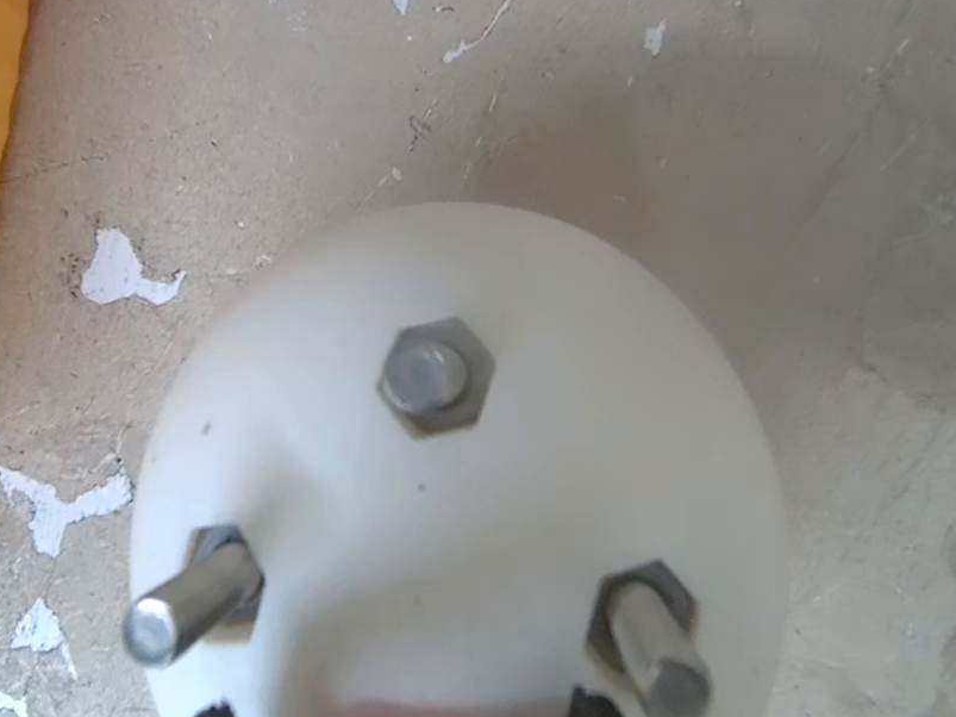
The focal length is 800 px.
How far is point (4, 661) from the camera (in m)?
0.230
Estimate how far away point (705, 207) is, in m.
0.215
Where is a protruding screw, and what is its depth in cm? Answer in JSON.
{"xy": [217, 584], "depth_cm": 9.8}
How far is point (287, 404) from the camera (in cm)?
11.4
